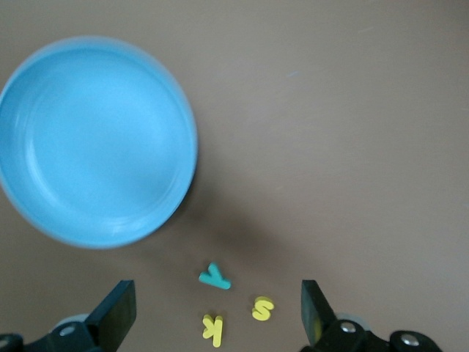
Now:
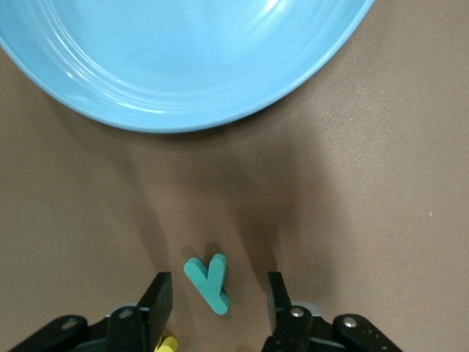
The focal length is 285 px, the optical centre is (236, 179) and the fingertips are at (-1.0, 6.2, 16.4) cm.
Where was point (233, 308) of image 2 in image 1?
[234, 282]
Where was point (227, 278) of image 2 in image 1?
[222, 270]
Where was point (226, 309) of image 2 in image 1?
[229, 284]
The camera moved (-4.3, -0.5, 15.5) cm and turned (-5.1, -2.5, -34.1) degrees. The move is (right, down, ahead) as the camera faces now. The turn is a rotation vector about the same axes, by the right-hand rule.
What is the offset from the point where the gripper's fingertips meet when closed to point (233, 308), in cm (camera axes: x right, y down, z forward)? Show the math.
Match in image 1: (234, 282)
Lens distortion: small
Without the rotation = (234, 282) rotated by (5.1, 2.5, 34.1) degrees = (197, 241)
Parallax in y = 241 - 308 = -67 px
Pixels from centre = 241 - 179 = 62 px
Depth = (focal length * move down - pixels from centre * move ahead) / parallax = (285 * (-0.5) - 62 * 15.5) / (-67) = (-142.5 - 961) / (-67) = -1103.5 / (-67) = 16.5 cm
Right of the camera = (x - centre x) * depth / focal length = (233 - 236) * 16.5 / 285 = -0.2 cm
Down from the camera = (y - centre y) * depth / focal length = (308 - 179) * 16.5 / 285 = 7.5 cm
From the fingertips = (right, down, depth) - fingertips = (-0.2, 7.5, 16.5) - (-1.0, 6.2, 16.4) = (0.8, 1.3, 0.1) cm
Is that point where the fingertips would close? maybe
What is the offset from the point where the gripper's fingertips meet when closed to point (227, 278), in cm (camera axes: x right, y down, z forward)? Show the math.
Match in image 1: (222, 270)
Lens distortion: small
Without the rotation = (222, 270) rotated by (5.1, 2.5, 34.1) degrees = (194, 225)
Parallax in y = 225 - 278 = -53 px
Pixels from centre = 225 - 179 = 46 px
Depth = (focal length * move down - pixels from centre * move ahead) / parallax = (285 * (-0.5) - 46 * 15.5) / (-53) = (-142.5 - 713) / (-53) = -855.5 / (-53) = 16.1 cm
Right of the camera = (x - centre x) * depth / focal length = (227 - 236) * 16.1 / 285 = -0.5 cm
Down from the camera = (y - centre y) * depth / focal length = (278 - 179) * 16.1 / 285 = 5.6 cm
From the fingertips = (right, down, depth) - fingertips = (-0.5, 5.6, 16.1) - (-1.0, 6.2, 16.4) = (0.5, -0.6, -0.3) cm
Is that point where the fingertips would close? yes
